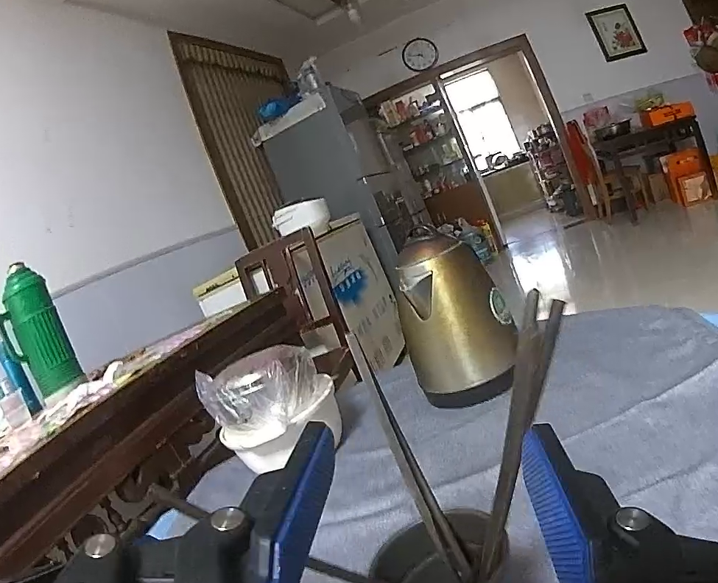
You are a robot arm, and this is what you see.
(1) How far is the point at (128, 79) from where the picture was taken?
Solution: 2.13 meters
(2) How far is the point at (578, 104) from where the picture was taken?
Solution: 3.86 meters
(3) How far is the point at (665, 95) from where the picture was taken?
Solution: 3.46 meters
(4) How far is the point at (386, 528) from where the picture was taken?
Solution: 0.40 meters
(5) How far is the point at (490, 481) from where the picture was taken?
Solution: 0.39 meters
